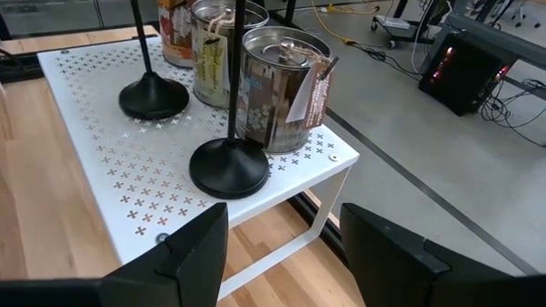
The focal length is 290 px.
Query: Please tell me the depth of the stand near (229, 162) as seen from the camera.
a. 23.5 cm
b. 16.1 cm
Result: a
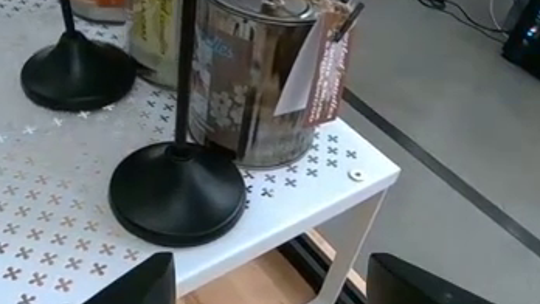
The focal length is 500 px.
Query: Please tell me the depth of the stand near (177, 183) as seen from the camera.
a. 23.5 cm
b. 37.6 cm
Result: a
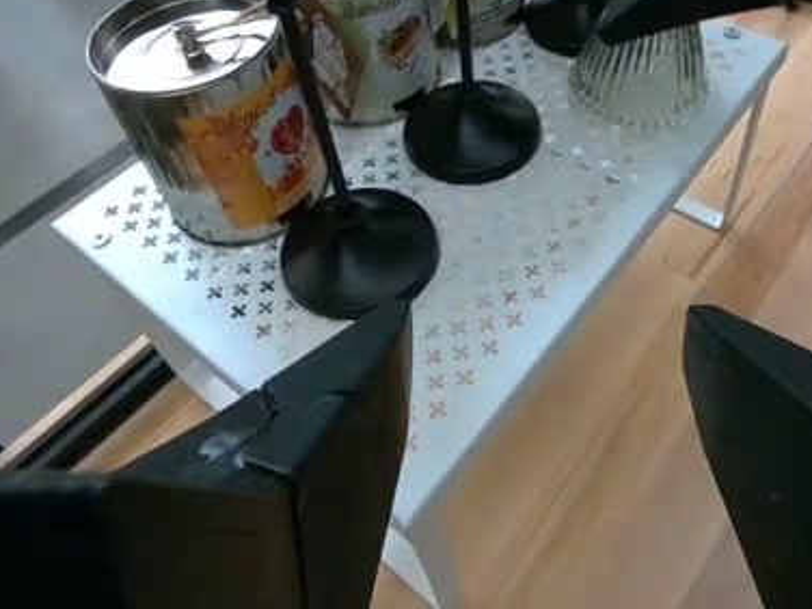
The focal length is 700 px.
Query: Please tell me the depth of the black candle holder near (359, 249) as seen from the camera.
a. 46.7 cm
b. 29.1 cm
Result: b
